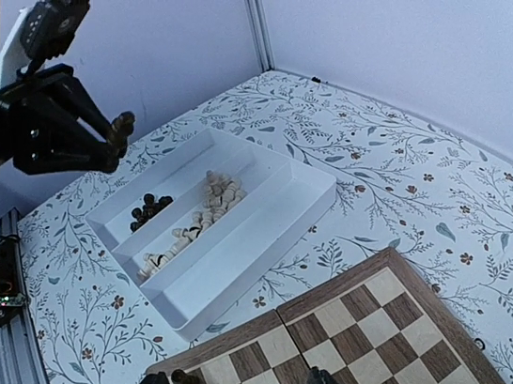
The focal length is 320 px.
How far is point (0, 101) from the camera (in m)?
0.170
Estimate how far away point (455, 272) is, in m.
0.295
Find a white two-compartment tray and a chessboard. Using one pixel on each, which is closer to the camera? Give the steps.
White two-compartment tray: pixel (212, 272), depth ≈ 37.5 cm
Chessboard: pixel (373, 326), depth ≈ 26.3 cm
Comparison: 26.3 < 37.5
Answer: chessboard
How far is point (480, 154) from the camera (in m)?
0.399
